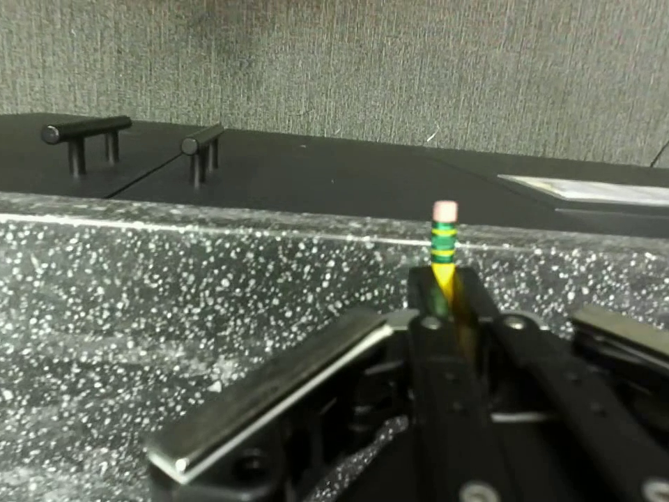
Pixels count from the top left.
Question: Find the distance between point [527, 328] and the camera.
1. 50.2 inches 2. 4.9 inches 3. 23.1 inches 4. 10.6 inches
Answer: 2.

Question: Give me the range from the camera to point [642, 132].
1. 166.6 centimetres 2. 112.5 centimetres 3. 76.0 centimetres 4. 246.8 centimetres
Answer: 2.

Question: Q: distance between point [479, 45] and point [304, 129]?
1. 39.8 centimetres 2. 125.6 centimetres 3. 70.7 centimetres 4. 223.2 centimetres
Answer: 1.

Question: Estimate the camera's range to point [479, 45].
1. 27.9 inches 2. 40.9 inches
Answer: 2.

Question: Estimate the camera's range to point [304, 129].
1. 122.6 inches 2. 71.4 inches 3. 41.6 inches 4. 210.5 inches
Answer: 3.

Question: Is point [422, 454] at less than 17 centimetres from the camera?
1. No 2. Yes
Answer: 2.

